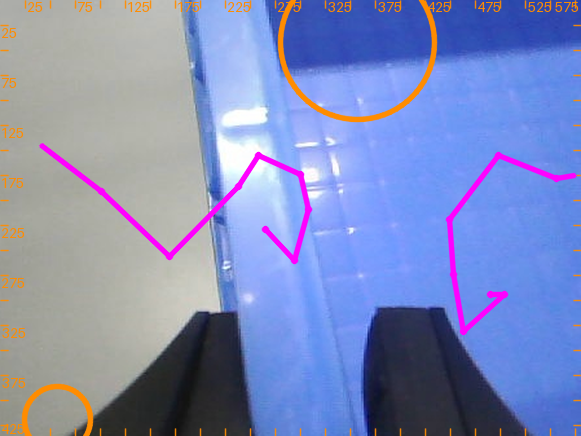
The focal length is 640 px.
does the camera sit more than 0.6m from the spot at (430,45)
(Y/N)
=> N
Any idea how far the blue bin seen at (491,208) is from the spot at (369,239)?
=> 0.061m
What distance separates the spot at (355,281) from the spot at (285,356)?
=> 0.173m
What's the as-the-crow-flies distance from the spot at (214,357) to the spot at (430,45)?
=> 0.270m
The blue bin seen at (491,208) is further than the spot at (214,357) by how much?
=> 0.195m
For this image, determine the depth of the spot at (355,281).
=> 0.272m
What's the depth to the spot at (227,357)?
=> 0.100m
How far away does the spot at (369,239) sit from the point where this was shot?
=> 0.282m
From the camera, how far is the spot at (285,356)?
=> 0.102m
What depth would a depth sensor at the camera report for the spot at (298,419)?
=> 0.098m
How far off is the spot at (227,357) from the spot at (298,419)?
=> 0.014m
